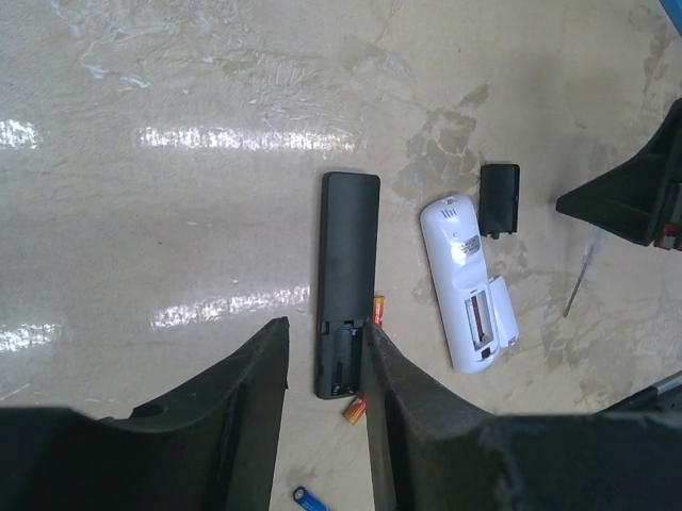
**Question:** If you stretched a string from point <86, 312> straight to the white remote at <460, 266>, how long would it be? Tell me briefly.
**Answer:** Somewhere around 9.2 inches.

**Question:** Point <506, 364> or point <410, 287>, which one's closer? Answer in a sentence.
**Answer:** Point <410, 287> is in front.

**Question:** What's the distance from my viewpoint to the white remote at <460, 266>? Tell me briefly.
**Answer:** About 11.8 inches from the camera.

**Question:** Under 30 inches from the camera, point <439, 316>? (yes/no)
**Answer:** yes

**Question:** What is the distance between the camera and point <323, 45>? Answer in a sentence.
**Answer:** It's about 9.7 inches away.

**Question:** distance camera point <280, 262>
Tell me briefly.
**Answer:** About 10.0 inches.

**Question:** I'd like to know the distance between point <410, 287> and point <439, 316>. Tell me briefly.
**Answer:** Roughly 1.6 inches.

